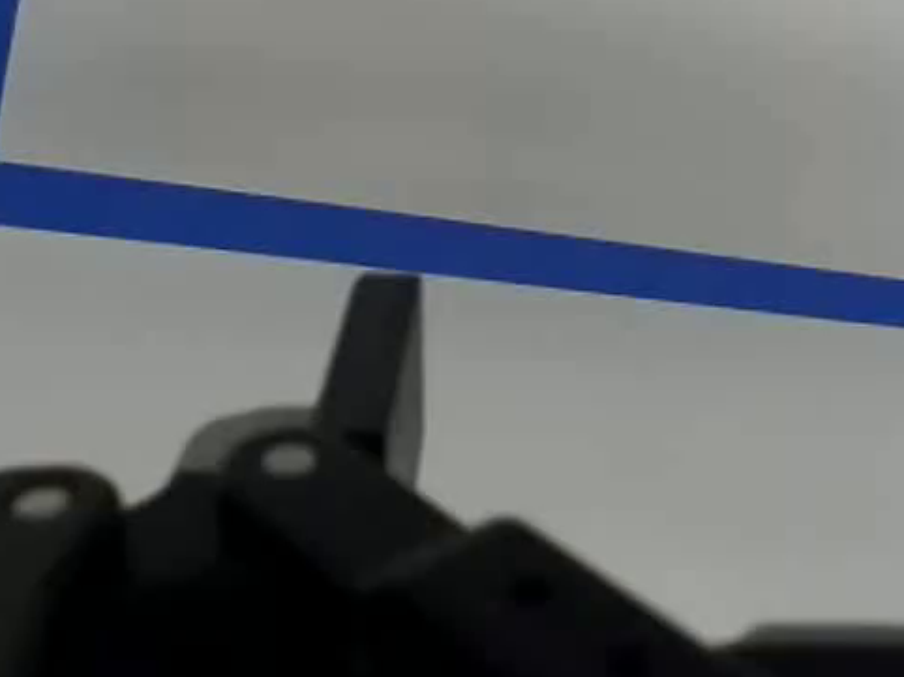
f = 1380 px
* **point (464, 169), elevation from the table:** 0.0 cm
